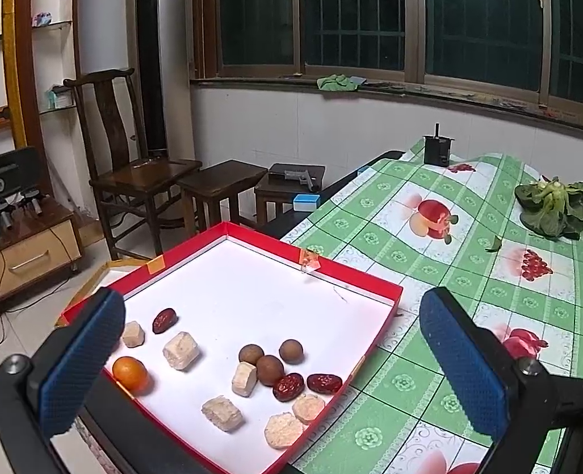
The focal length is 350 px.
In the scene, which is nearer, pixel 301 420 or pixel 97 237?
pixel 301 420

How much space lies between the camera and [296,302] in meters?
0.377

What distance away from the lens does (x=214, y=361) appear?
0.298 metres

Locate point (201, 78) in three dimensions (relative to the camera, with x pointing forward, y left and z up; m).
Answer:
(1.919, 0.544, 0.958)

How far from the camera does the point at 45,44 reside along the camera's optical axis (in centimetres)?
131.5

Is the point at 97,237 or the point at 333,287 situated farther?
the point at 97,237

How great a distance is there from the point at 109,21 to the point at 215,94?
80.6 cm

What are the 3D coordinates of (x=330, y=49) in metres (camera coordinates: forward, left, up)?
(1.656, -0.221, 0.982)

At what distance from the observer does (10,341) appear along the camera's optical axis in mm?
1096

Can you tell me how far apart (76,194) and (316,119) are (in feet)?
4.809

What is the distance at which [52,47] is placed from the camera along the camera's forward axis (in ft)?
4.457

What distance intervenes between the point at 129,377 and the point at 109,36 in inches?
79.20

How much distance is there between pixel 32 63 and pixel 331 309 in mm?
1837

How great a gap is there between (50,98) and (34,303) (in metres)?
1.070

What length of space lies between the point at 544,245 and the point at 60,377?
2.057 feet

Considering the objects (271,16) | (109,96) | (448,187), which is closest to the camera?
(448,187)

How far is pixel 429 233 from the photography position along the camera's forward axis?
0.499 m

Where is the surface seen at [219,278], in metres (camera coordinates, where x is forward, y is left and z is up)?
(0.408, 0.084, -0.050)

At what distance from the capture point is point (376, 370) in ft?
1.002

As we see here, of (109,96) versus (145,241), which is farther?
(145,241)

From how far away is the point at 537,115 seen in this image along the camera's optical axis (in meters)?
1.083

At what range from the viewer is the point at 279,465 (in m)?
0.200

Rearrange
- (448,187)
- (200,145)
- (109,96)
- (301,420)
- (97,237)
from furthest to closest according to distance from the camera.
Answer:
(200,145), (97,237), (109,96), (448,187), (301,420)
